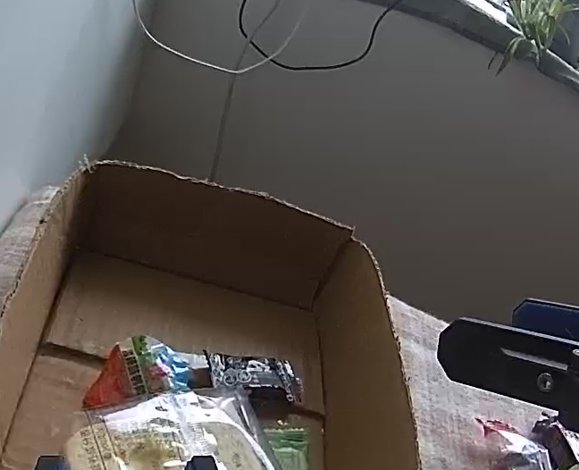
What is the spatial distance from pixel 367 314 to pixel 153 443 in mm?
143

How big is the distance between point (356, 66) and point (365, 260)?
0.435 m

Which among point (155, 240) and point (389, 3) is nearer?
point (155, 240)

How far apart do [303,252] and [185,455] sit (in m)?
0.162

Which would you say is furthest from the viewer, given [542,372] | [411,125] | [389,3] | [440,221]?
[440,221]

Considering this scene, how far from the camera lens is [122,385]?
0.230 meters

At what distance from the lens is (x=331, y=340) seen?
31.2cm

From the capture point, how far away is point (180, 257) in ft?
1.039

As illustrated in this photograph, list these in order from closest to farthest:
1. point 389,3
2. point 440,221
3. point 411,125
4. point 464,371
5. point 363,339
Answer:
point 464,371
point 363,339
point 389,3
point 411,125
point 440,221

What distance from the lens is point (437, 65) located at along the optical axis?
67.4 cm

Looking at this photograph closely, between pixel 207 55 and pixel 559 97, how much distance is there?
18.88 inches

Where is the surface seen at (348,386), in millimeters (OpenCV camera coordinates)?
(32, 76, 277)

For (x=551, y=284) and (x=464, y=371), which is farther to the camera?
(x=551, y=284)

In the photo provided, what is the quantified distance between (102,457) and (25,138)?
22.3cm

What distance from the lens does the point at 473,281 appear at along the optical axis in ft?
2.786

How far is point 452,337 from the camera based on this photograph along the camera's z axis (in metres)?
0.162

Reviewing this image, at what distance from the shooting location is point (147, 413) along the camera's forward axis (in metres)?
0.192

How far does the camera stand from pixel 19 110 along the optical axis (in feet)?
0.934

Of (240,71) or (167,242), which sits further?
(240,71)

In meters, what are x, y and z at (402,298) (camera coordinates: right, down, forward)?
(0.183, 0.095, 0.867)

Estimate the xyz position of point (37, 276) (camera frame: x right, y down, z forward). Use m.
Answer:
(-0.111, 0.017, 0.224)

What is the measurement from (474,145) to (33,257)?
64.8 centimetres

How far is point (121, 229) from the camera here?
11.92 inches
